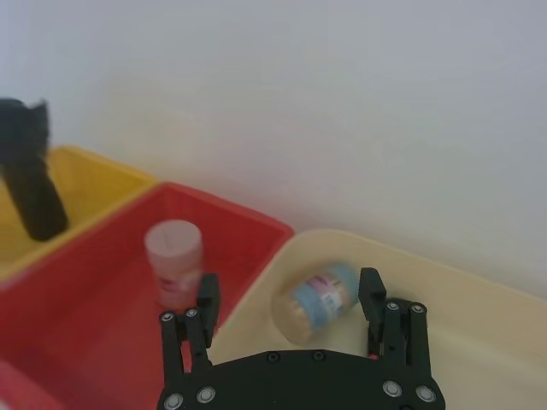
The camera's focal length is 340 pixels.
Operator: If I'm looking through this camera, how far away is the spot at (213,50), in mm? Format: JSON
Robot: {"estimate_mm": 306}
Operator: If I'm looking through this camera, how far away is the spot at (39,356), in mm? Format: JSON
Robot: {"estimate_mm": 266}
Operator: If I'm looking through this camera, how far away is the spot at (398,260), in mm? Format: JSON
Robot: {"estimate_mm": 263}
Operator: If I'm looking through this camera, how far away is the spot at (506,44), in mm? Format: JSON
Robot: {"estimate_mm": 198}
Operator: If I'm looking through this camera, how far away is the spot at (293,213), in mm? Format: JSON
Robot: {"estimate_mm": 356}
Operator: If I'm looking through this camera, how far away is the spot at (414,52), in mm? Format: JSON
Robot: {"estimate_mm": 225}
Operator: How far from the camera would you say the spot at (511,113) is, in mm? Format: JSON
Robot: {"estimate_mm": 213}
